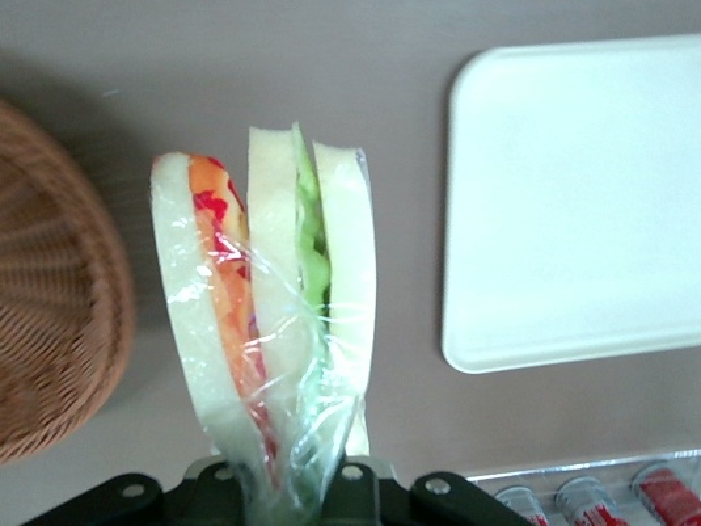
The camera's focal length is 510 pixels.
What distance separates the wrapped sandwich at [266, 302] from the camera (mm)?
Estimated at 112mm.
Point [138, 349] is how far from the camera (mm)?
It's about 403mm away.
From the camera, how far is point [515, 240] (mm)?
The camera is 409mm from point [515, 240].
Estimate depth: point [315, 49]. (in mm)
Looks like 332mm.
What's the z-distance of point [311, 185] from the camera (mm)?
Approximately 120mm.
